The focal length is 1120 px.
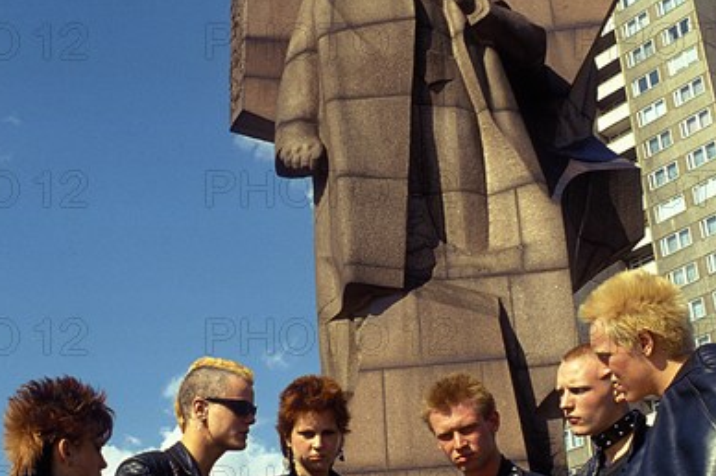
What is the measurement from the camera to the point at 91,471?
3.50m

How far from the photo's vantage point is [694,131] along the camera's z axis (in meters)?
57.5

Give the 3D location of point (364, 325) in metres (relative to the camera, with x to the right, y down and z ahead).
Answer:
(0.05, 0.61, 7.87)

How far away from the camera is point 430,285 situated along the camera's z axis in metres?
7.95

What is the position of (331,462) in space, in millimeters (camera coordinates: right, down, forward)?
(-101, 846, 4241)

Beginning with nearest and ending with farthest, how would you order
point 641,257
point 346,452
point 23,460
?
point 23,460, point 346,452, point 641,257

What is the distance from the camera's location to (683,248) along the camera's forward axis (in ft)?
182

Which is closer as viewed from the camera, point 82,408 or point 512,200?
point 82,408

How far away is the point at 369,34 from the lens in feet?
28.7

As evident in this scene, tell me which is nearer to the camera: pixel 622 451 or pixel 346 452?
pixel 622 451

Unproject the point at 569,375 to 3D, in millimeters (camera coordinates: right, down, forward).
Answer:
(735, 478, 3891)

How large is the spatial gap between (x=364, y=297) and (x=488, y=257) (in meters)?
0.96

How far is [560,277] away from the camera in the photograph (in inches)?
316

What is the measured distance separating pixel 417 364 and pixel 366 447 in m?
0.67

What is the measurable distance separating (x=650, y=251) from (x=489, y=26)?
51254 mm

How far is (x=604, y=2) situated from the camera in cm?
997

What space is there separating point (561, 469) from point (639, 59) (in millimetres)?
56949

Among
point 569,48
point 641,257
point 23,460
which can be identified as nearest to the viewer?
point 23,460

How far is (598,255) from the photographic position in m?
9.34

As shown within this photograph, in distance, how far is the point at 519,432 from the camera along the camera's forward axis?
286 inches

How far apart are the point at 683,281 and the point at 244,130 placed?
4848 centimetres

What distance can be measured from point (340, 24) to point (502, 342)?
2.93m

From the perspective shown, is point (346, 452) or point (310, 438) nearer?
point (310, 438)
